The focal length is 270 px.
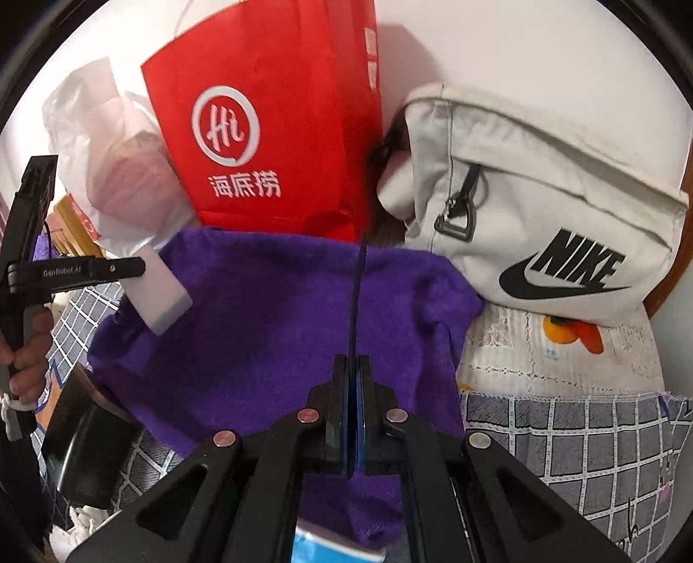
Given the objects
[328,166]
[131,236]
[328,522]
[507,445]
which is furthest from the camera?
[131,236]

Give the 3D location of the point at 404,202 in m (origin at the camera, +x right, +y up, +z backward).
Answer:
(0.047, 0.083, -0.227)

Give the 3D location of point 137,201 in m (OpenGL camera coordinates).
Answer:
(-0.280, 0.122, -0.247)

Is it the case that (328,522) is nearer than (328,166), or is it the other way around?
(328,522)

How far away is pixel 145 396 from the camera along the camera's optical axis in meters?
0.181

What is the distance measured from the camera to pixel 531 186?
0.488 feet

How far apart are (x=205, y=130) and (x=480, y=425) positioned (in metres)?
0.344

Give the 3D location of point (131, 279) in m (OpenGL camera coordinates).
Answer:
(-0.215, 0.015, -0.194)

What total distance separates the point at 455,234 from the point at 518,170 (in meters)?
0.074

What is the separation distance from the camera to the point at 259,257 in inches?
10.69

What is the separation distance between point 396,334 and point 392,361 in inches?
0.90

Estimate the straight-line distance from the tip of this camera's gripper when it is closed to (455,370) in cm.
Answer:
7.8

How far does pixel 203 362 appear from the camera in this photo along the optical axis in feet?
0.680

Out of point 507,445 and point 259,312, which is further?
point 259,312

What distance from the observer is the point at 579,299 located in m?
0.174

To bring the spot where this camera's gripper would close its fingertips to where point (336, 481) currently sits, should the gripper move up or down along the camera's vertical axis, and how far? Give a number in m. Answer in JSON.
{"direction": "down", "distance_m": 0.084}

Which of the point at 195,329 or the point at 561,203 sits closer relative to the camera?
the point at 561,203

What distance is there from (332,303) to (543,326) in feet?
0.672

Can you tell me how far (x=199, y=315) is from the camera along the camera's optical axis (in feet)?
0.788

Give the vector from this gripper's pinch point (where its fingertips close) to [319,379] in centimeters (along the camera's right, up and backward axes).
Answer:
(-2.6, -2.8, -6.6)

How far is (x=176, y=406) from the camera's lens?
0.178 meters

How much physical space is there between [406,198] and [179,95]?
253 mm

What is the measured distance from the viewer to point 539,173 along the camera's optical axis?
0.468ft

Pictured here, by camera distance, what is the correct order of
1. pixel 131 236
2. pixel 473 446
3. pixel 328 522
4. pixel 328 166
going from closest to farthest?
pixel 473 446
pixel 328 522
pixel 328 166
pixel 131 236

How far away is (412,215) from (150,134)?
40.8cm

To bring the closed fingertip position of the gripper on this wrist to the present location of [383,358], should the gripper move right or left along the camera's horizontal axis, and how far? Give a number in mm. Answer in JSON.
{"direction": "right", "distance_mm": 23}

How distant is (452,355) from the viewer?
0.170m
